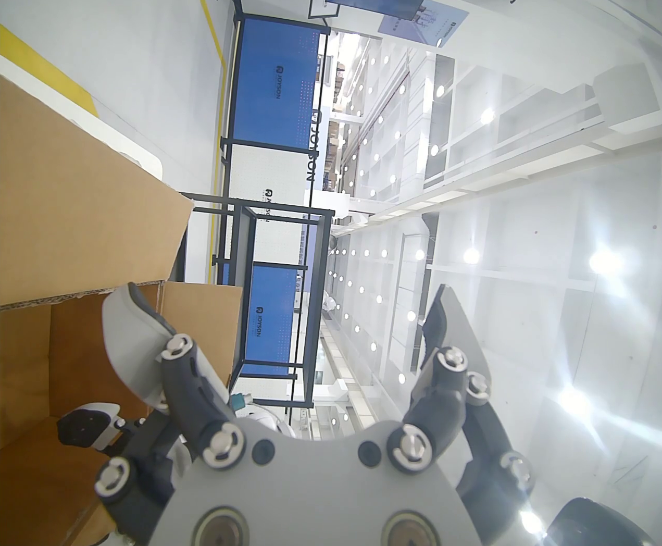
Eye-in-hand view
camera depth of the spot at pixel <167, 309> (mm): 357
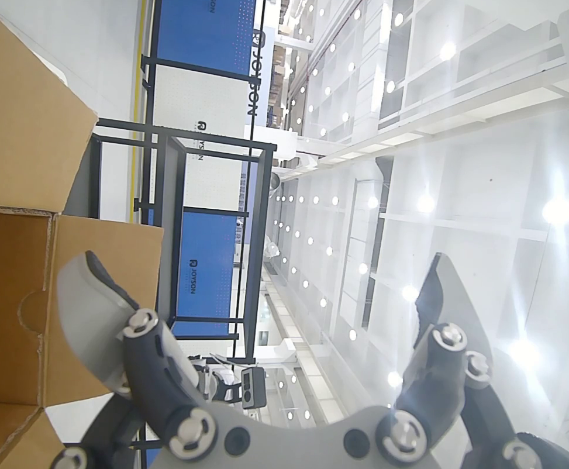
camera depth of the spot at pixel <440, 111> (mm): 3923
